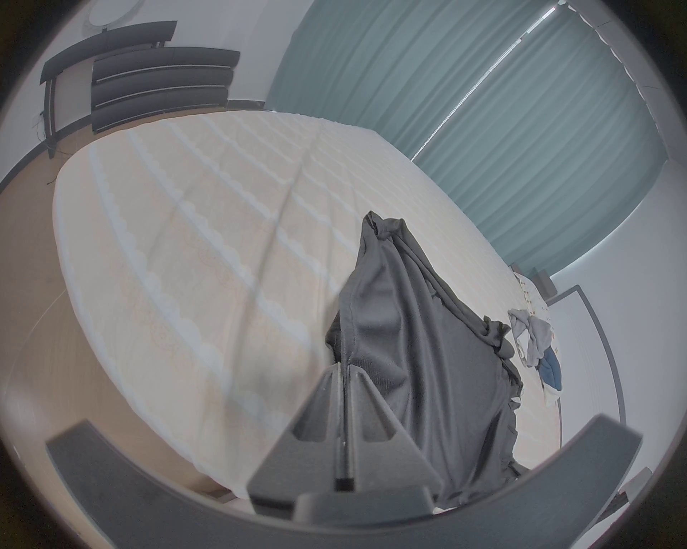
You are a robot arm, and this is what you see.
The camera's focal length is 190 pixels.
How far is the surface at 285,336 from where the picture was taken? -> I'd say 160 mm.
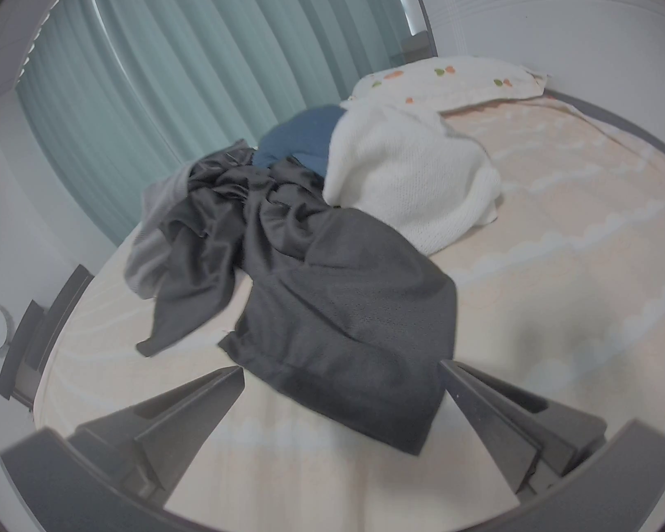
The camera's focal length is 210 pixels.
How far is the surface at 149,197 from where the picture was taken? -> I'd say 262 mm.
